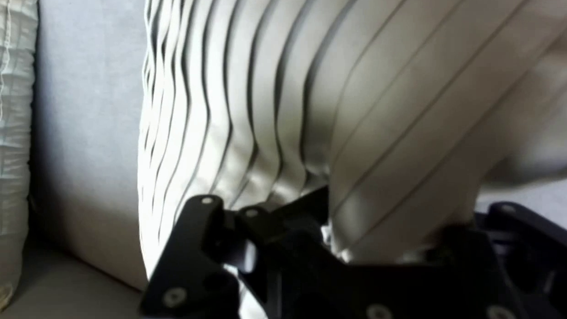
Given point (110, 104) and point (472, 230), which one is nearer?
point (472, 230)

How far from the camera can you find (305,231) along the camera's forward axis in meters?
0.102

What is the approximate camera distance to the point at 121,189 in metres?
0.428

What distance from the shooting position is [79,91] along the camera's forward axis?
0.426 metres

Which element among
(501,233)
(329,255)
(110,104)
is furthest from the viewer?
(110,104)

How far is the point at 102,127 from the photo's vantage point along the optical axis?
0.419 meters

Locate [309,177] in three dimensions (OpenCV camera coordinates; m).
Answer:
(0.012, 0.008, 0.156)

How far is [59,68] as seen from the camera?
43.6cm

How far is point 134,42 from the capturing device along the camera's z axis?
367mm

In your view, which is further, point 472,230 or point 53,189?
point 53,189

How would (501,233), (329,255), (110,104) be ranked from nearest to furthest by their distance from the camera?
(329,255), (501,233), (110,104)

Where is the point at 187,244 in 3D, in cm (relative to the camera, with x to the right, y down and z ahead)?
(-2.8, 2.5, 10.0)

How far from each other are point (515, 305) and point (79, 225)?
54.5 centimetres

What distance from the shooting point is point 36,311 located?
17.17 inches

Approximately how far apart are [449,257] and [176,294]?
3.00 inches

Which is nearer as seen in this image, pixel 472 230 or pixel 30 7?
pixel 472 230

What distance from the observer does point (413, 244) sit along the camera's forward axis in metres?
0.122

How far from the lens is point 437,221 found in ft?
0.394

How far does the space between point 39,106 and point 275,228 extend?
503 millimetres

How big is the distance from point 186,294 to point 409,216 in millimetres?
80

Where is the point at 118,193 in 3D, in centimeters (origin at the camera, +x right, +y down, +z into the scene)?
(-21.0, 4.3, 43.2)

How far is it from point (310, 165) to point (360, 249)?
1.75 inches

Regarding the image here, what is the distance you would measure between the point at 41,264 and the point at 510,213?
601 millimetres
